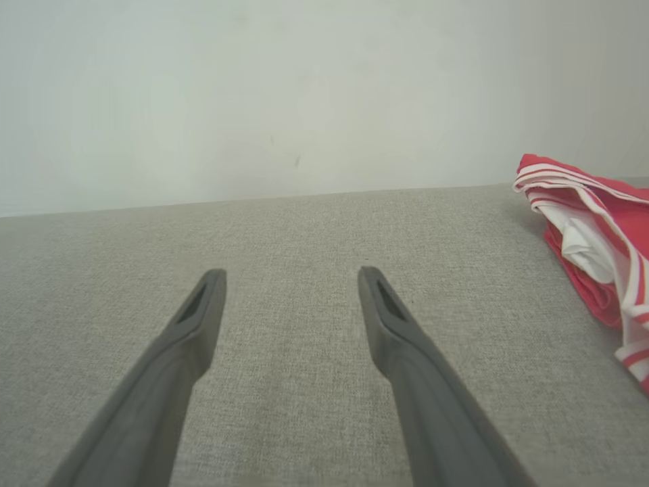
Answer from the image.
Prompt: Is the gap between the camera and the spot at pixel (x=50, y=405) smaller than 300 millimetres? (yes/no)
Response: yes

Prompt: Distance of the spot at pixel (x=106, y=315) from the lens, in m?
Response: about 0.203 metres

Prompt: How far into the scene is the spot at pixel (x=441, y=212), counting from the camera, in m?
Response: about 0.294 metres

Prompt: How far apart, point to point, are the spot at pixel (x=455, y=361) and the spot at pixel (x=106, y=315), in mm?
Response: about 212 millimetres

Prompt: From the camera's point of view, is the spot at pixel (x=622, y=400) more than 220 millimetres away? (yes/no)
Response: no

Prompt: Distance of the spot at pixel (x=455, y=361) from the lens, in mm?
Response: about 157 millimetres

